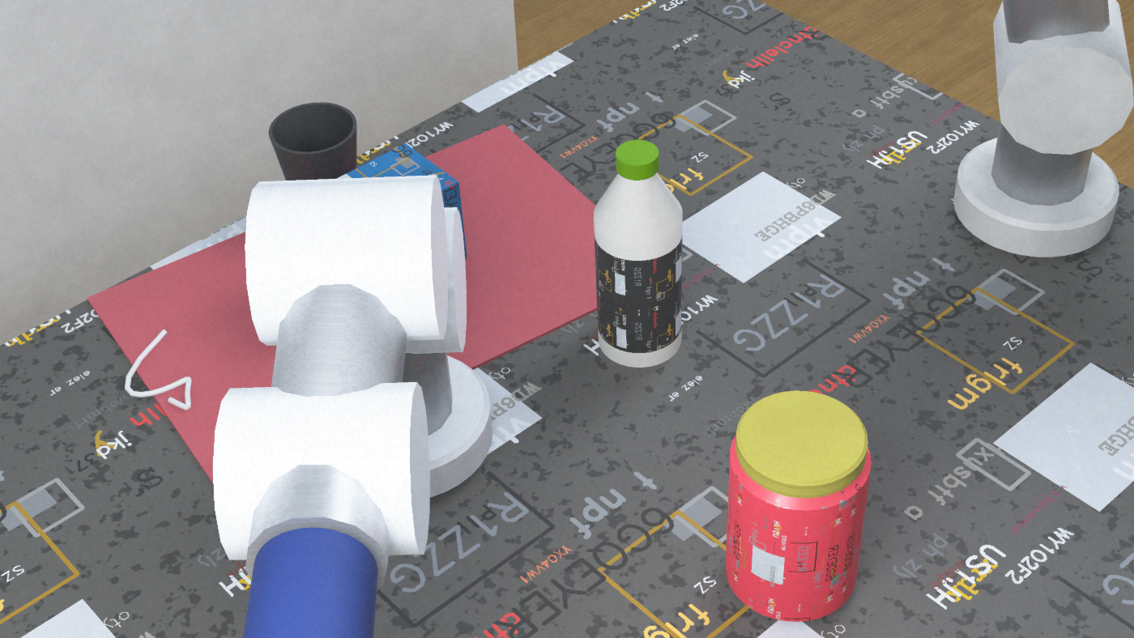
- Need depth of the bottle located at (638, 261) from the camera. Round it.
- I'd say 1.2 meters.
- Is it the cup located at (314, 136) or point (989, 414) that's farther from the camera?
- The cup located at (314, 136) is more distant.
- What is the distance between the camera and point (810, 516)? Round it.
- Somewhere near 1.0 meters.
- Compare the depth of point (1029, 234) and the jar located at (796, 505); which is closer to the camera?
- The jar located at (796, 505) is closer.
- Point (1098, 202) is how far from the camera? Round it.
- Roughly 1.3 meters.
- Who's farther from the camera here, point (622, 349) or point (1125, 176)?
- The farther one is point (1125, 176).
